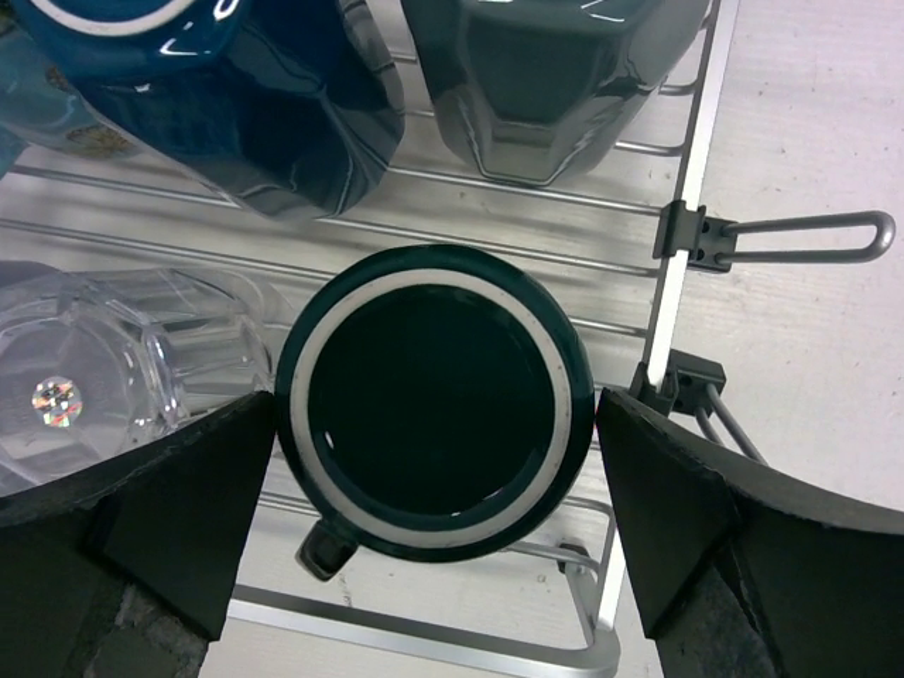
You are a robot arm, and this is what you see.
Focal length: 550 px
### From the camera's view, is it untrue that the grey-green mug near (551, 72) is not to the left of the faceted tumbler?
No

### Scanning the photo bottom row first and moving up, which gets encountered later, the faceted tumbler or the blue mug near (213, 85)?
The blue mug

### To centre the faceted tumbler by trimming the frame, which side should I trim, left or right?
Right

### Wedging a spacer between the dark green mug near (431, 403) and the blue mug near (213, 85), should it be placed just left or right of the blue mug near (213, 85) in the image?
Right

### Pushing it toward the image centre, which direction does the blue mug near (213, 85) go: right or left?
Right

